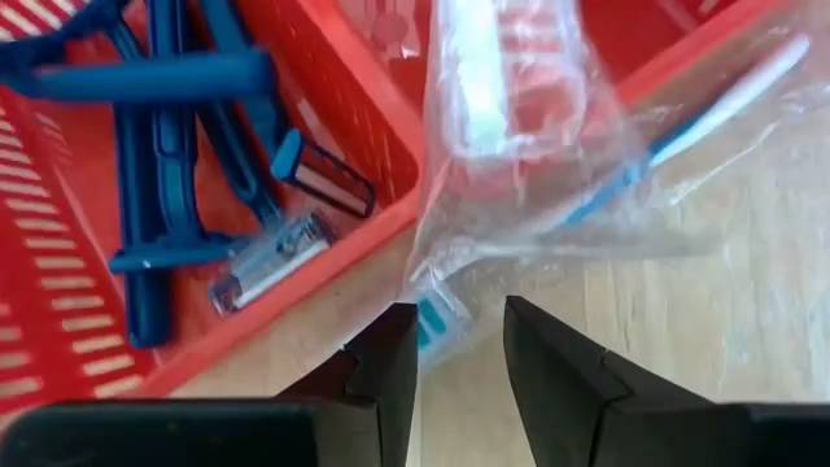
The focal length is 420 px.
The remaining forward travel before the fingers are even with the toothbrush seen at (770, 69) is 3.8 cm.
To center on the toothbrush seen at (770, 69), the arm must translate right.
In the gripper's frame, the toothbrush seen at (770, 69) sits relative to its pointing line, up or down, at 6.0 cm up.
